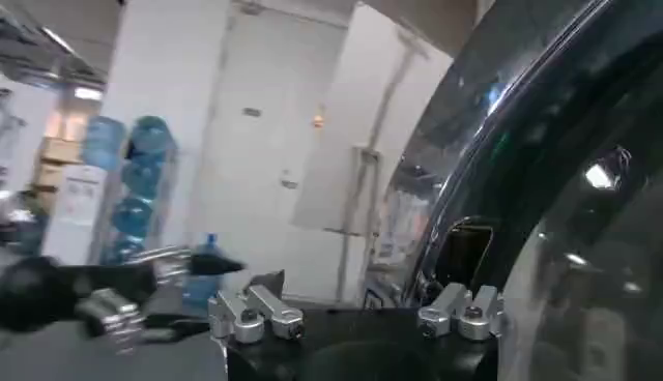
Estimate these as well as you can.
- Straight-line distance, the surface at [128, 236] to the surface at [99, 145]?
1. 1.7 meters 2. 0.4 meters 3. 3.7 meters 4. 0.8 meters
- 2.
- Could you estimate how far the surface at [99, 145] is from the camera?
1. 1.3 meters 2. 0.8 meters 3. 0.3 meters 4. 0.5 meters
- 1.
- the depth at the surface at [128, 236]?
1. 1.3 meters 2. 0.6 meters 3. 2.6 meters 4. 0.3 meters
- 1.
